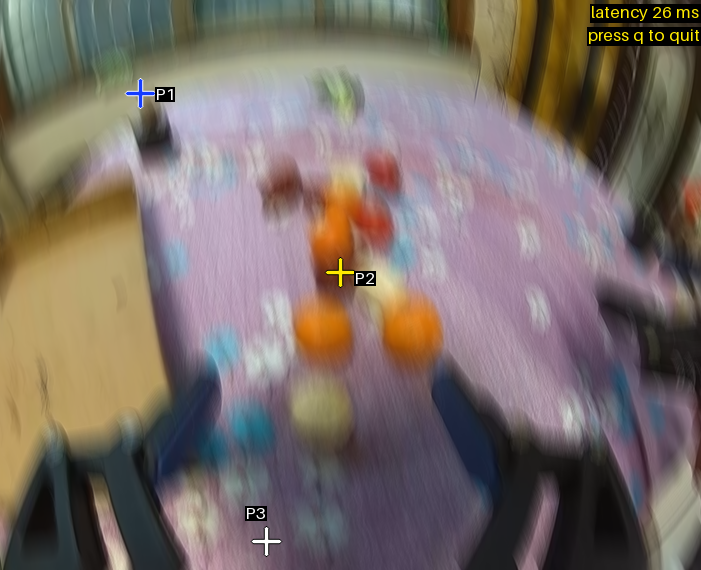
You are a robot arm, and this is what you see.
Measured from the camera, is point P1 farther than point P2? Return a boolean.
True
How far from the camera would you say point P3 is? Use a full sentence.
Point P3 appears at a camera distance of 10.6 centimeters.
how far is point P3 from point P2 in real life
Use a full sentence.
In the real scene, point P2 and point P3 are separated by 16.3 centimeters, point to point.
